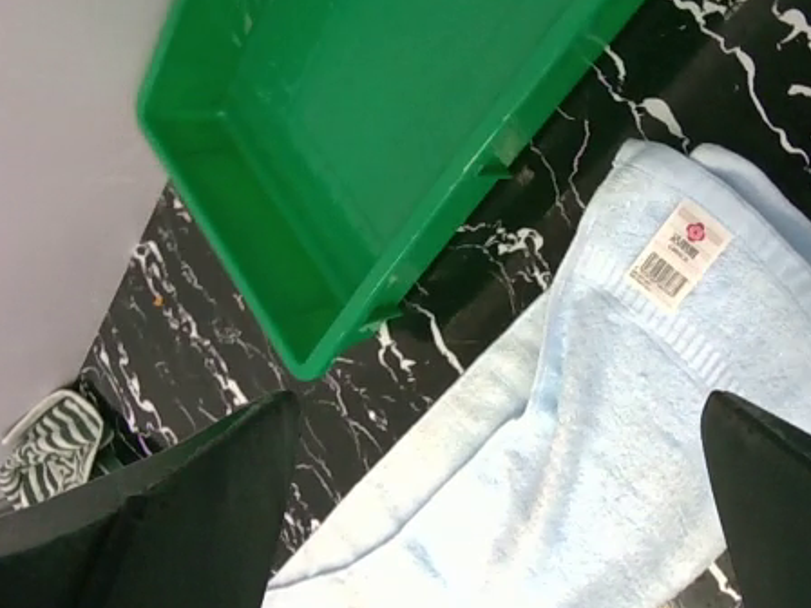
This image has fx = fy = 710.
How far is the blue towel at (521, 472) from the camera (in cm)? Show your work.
Physical span ≈ 17.5 cm
Edge pixels: (446, 396), (654, 607)
Span in the image = sqrt((654 - 446)^2 + (607 - 396)^2) = 296 px
Distance from the camera = focal length * physical span / span in the image = 710 * 17.5 / 296 = 42.0 cm
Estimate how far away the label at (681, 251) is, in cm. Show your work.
Physical span ≈ 5.0 cm
Edge pixels: (647, 296), (708, 217)
Span in the image = sqrt((708 - 647)^2 + (296 - 217)^2) = 100 px
Distance from the camera = focal length * physical span / span in the image = 710 * 5.0 / 100 = 35.5 cm
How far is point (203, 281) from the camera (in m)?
0.601
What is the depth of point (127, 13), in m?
0.453
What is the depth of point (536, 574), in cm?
43.7
